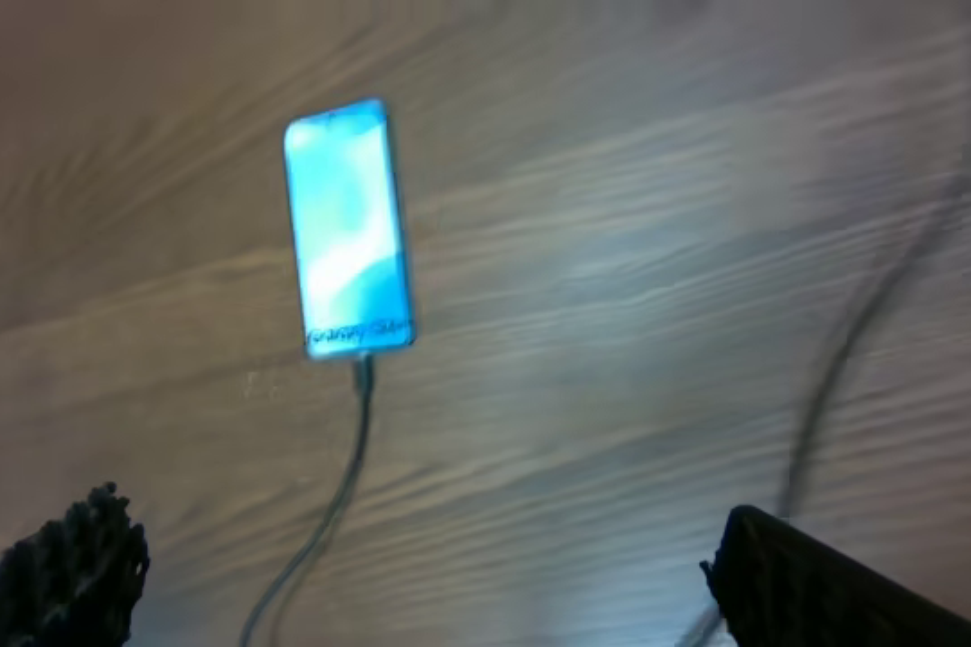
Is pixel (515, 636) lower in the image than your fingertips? Yes.
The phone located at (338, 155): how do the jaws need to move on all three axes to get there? Left 6.7 centimeters, up 1.2 centimeters, forward 31.6 centimeters.
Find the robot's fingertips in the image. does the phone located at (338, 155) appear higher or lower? Higher.
